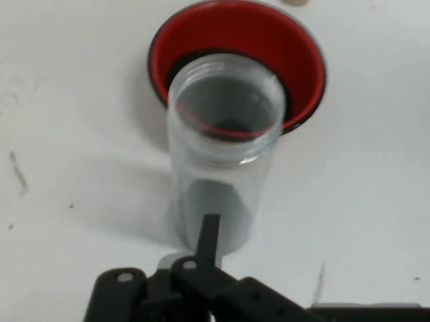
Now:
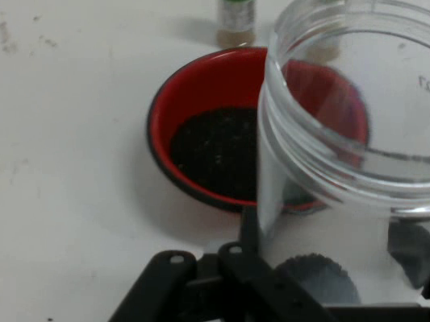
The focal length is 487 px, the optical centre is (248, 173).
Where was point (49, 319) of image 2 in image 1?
[70, 206]
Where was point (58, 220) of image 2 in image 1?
[74, 131]
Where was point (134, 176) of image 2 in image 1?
[134, 99]
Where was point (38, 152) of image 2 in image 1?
[54, 72]
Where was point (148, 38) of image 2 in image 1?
out of view
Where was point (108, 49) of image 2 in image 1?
out of view
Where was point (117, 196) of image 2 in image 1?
[120, 115]
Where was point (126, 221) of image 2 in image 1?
[127, 135]
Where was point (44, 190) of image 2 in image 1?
[61, 105]
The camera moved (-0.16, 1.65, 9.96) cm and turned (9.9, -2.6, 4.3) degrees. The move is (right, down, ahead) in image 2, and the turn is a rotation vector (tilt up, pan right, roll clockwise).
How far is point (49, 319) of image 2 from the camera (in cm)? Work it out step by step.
Match in image 1: (70, 206)
Lens distortion: small
Without the rotation = (70, 206) rotated by (-9.9, 2.6, -4.3) degrees = (96, 304)
Shift in x = 96 − 49 = 47 px
Pixels from centre = 96 − 248 = -152 px
Depth = (focal length × move right − pixels from centre × move ahead) / shift = (487 × (-0.16) − (-152) × 9.96) / 47 = (-77.92 − (-1513.92)) / 47 = 1436 / 47 = 30.6 cm
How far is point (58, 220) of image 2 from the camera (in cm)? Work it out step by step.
Match in image 1: (74, 131)
Lens distortion: small
Without the rotation = (74, 131) rotated by (-9.9, 2.6, -4.3) degrees = (99, 227)
Shift in x = 99 − 58 = 41 px
Pixels from centre = 99 − 248 = -149 px
Depth = (focal length × move right − pixels from centre × move ahead) / shift = (487 × (-0.16) − (-149) × 9.96) / 41 = (-77.92 − (-1484.04)) / 41 = 1406.12 / 41 = 34.3 cm
